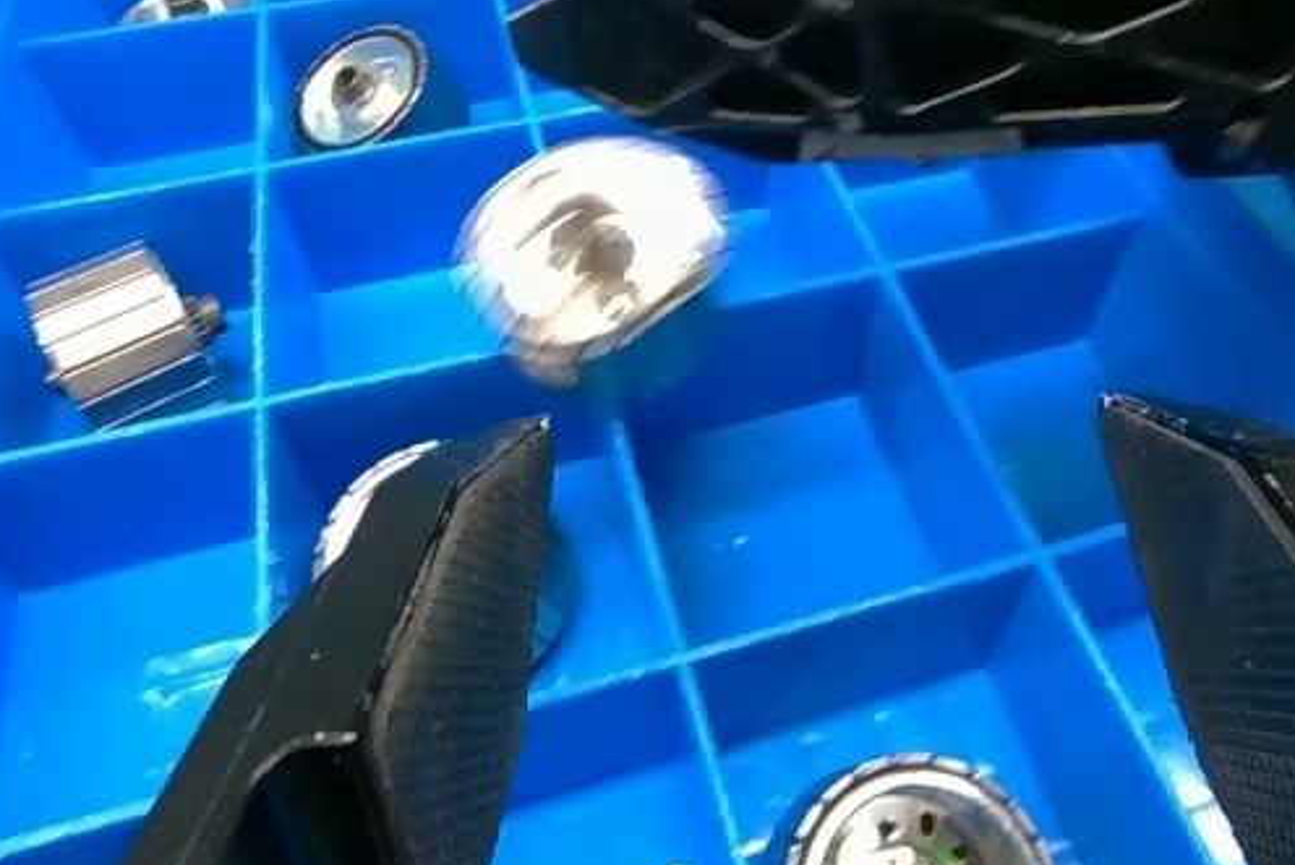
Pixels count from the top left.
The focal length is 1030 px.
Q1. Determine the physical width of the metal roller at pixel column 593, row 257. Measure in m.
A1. 0.043 m

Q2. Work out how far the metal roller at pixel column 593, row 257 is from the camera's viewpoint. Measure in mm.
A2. 161 mm

